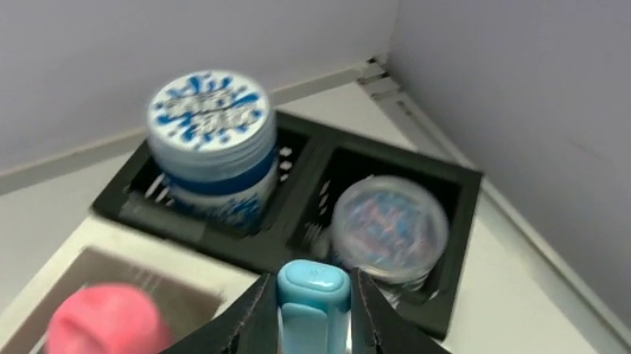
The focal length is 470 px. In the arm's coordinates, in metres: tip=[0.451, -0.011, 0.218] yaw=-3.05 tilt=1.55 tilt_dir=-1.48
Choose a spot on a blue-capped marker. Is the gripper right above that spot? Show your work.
Blue-capped marker: at (313, 289)
Spot straight below the gripper: (314, 285)
Offset right in the picture ≈ -0.001 m
Offset up in the picture ≈ -0.008 m
Picture right, in the arm's axes = (cos(yaw), sin(yaw)) = (cos(-3.05), sin(-3.05)) = (-0.996, -0.091)
Picture up, in the arm's axes = (-sin(yaw), cos(yaw)) = (0.091, -0.996)
Move = offset right * picture right + offset up * picture up = -0.001 * (-0.996, -0.091) + (-0.008) * (0.091, -0.996) = (0.000, 0.008) m
Goal = tip + move = (0.451, -0.011) + (0.000, 0.008) = (0.451, -0.003) m
Distance to move = sqrt(0.000^2 + 0.008^2) = 0.008 m
Lined up (within 0.02 m)? 0.008 < 0.02, so yes
